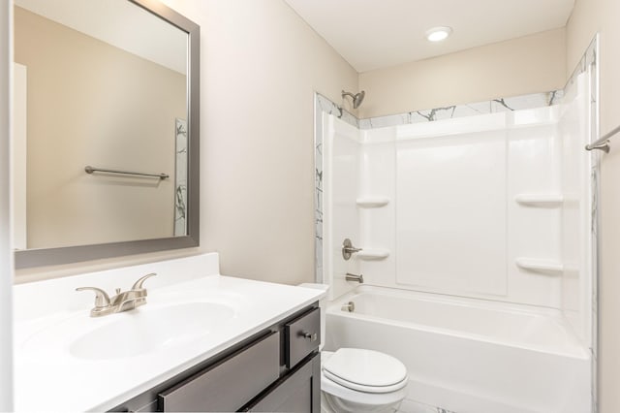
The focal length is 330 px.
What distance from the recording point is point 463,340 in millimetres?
1796

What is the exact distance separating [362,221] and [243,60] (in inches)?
67.6

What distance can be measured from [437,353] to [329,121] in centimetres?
165

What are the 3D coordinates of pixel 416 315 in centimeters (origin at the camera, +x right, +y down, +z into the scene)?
(84, 87, 258)

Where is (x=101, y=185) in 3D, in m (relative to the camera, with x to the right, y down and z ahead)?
(-0.68, -0.07, 1.05)

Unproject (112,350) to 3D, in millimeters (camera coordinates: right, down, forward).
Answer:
(-534, 390, 880)

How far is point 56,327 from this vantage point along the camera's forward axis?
2.69 feet

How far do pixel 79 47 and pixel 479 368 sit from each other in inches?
89.1

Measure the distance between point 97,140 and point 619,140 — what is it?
1.96 m

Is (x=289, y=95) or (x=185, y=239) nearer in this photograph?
(x=185, y=239)

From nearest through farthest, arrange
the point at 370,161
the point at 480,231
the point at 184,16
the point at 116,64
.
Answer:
the point at 116,64
the point at 184,16
the point at 480,231
the point at 370,161

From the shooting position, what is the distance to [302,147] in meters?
2.10

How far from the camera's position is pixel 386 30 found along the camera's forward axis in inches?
89.0

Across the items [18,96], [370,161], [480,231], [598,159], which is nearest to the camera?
[18,96]

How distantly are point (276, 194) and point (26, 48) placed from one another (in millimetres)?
1185

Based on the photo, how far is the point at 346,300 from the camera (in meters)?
2.54

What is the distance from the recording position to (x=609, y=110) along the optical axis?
1.41 metres

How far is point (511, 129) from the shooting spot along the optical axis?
235 centimetres

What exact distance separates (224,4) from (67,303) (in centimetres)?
138

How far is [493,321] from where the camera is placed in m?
2.33

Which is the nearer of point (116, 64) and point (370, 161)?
point (116, 64)

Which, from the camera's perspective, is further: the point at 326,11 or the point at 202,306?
the point at 326,11

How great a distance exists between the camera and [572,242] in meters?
1.91
